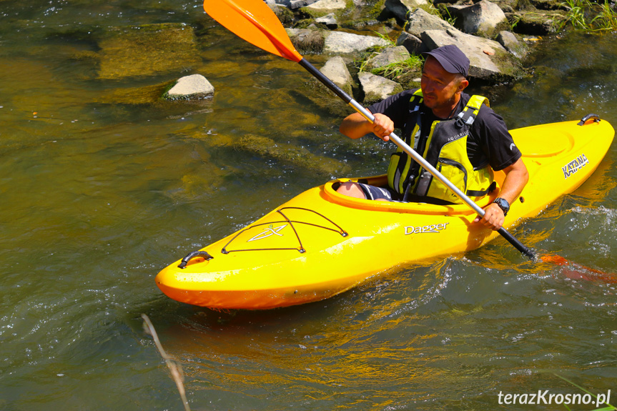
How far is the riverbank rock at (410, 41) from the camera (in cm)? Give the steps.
Endpoints: (400, 34), (427, 51)
Real span ~ 39.2 cm
Span in pixels = sqrt((427 - 400)**2 + (51 - 34)**2) = 32 px
Focal length ~ 1040 px
Depth = focal length * real span / span in pixels = 1040 * 39.2 / 32 = 1274.0 cm
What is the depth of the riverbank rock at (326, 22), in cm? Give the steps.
Endpoints: (314, 21), (337, 21)
Real span ~ 34.3 cm
Span in pixels = 337 - 314 = 23 px
Depth = focal length * real span / span in pixels = 1040 * 34.3 / 23 = 1551.0 cm
